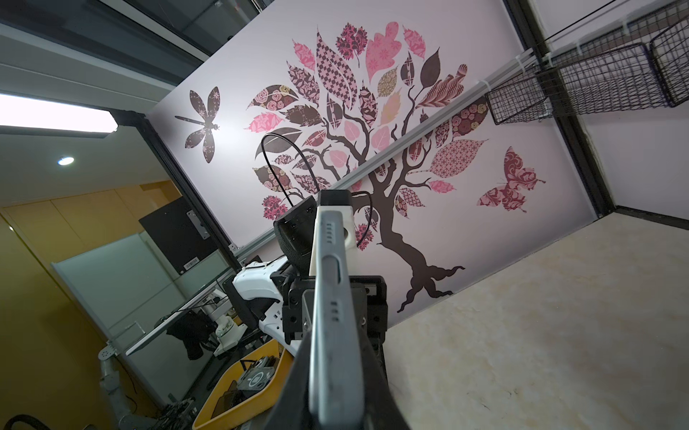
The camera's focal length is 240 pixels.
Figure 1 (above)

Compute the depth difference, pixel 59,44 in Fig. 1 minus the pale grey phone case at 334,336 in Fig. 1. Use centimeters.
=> Something like 169.3 cm.
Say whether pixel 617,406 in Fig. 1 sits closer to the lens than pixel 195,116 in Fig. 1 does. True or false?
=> true
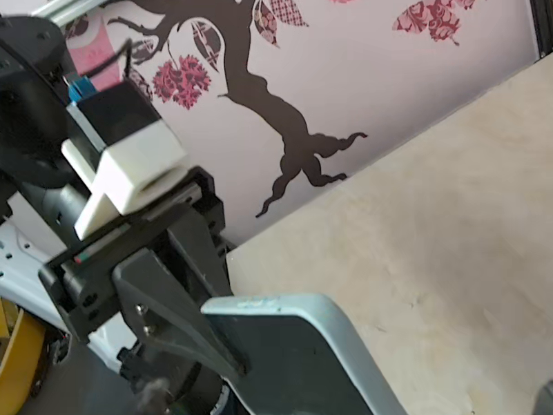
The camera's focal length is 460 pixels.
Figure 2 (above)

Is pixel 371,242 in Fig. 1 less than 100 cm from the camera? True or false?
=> true
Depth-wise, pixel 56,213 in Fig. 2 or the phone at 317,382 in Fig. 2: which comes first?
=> The closer one is the phone at 317,382 in Fig. 2.
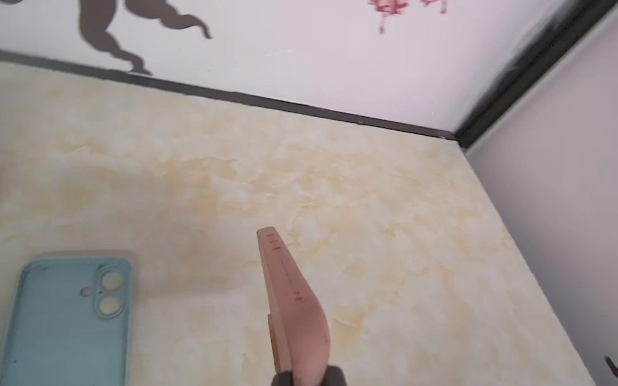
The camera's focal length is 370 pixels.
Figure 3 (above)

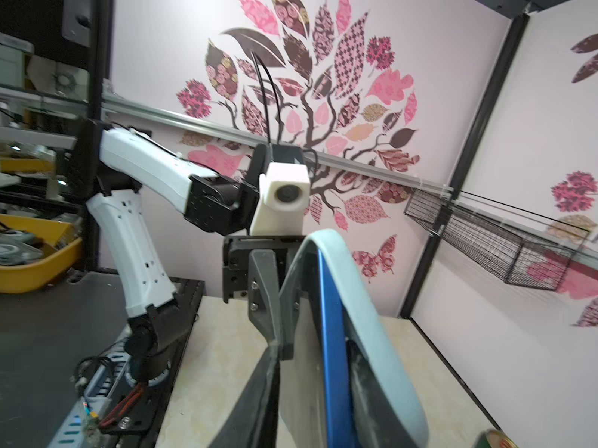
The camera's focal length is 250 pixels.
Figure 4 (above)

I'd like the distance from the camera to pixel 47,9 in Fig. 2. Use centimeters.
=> Its depth is about 64.8 cm.
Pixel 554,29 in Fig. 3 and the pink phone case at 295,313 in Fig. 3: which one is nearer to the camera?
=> The nearer one is the pink phone case at 295,313 in Fig. 3.
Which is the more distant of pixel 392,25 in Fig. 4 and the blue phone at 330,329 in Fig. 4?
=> Pixel 392,25 in Fig. 4 is the farther one.
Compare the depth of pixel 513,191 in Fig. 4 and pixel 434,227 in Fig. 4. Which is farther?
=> Pixel 434,227 in Fig. 4 lies farther out.
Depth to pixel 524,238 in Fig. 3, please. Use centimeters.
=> Depth: 61.8 cm.
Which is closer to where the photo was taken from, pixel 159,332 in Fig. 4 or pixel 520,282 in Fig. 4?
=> Pixel 159,332 in Fig. 4 is closer.
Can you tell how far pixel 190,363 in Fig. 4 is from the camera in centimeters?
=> Maybe 53.6 cm.
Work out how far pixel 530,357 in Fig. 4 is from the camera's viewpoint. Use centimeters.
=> The depth is 57.2 cm.
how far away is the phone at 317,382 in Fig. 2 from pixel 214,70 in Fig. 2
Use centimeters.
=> I get 63.8 cm.
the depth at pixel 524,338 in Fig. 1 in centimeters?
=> It's roughly 49.7 cm from the lens.
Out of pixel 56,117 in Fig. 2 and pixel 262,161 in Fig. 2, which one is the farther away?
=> Pixel 262,161 in Fig. 2 sits farther back.
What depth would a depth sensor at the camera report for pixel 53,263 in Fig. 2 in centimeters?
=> Maybe 26.4 cm.
